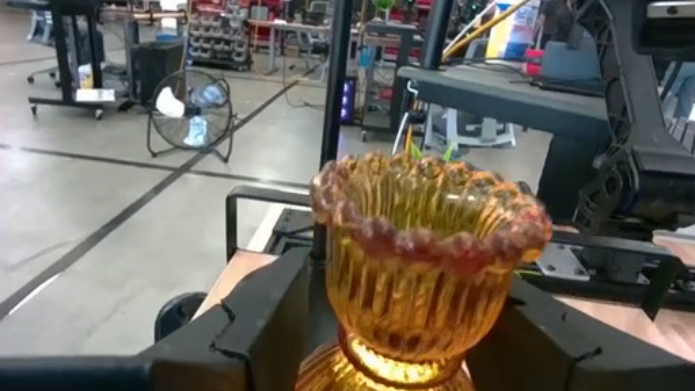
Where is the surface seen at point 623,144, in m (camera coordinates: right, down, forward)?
(0.277, -0.051, 0.442)

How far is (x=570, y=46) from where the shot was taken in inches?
36.97

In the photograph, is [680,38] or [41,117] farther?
[41,117]

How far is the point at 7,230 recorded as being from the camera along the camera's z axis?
1.894 m

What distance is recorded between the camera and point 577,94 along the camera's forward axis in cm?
87.0

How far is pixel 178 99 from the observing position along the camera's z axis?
2887mm

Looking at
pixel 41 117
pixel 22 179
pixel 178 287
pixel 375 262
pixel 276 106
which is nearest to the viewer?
pixel 375 262

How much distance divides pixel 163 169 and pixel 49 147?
76.7cm

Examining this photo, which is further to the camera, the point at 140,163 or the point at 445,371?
the point at 140,163

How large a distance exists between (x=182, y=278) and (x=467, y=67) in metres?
1.328

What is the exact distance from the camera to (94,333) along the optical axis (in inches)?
56.07

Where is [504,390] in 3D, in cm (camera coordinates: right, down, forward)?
(2.8, 3.5, 7.9)

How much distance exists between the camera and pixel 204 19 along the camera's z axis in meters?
4.586

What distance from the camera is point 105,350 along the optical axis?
1364 millimetres

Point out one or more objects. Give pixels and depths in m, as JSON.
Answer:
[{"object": "amber holder", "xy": [424, 269], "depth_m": 0.071}]

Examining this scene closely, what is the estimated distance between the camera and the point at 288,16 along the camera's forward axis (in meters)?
4.736

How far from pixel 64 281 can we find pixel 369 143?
7.760 ft
